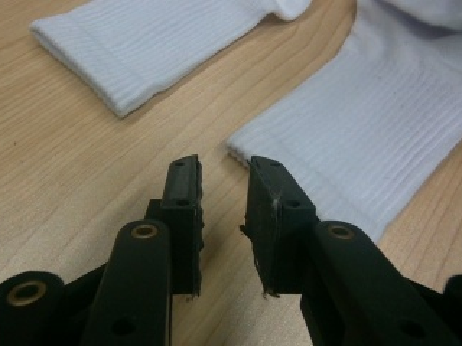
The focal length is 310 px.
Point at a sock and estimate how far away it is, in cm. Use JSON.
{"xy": [361, 133], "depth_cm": 14.7}
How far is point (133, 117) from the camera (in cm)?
14.5
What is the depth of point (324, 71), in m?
0.16
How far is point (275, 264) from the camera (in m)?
0.08
